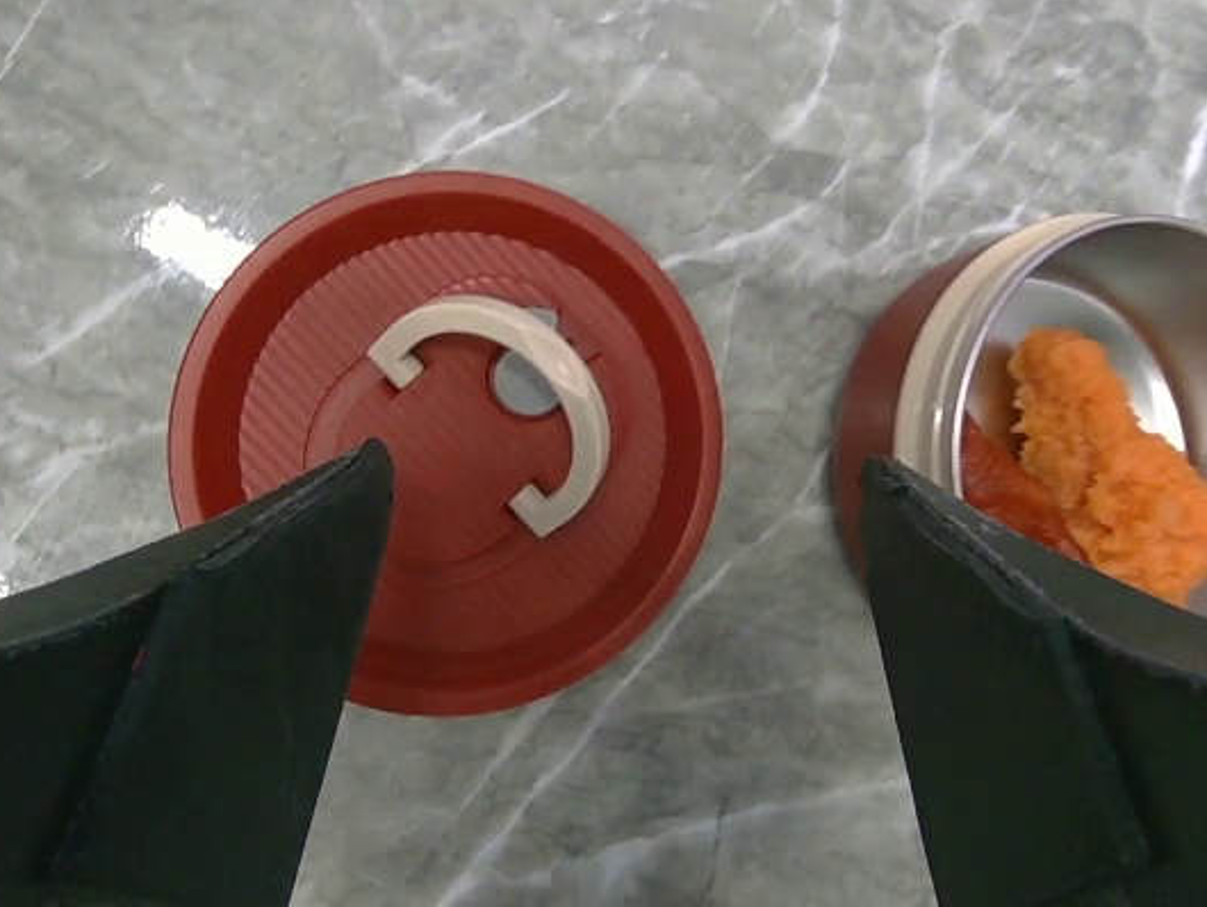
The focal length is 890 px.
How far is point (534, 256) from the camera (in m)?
0.199
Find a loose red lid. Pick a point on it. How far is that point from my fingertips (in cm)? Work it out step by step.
Where the fingertips would meet: pixel (621, 472), depth ~ 14.9 cm
Loose red lid: pixel (445, 440), depth ~ 19.2 cm
Ahead = object depth - fingertip depth = 19.2 - 14.9 = 4.3 cm
Right of the fingertips ~ -4.0 cm
Down from the fingertips ~ -0.2 cm
Straight-line distance = sqrt(ahead**2 + right**2 + down**2) = sqrt(4.3**2 + (-4.0)**2 + (-0.2)**2) = 5.9 cm
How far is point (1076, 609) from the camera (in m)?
0.083
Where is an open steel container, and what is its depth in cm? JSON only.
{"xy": [928, 411], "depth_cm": 18.4}
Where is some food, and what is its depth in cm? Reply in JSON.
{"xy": [1105, 452], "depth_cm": 21.0}
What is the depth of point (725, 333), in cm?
22.6
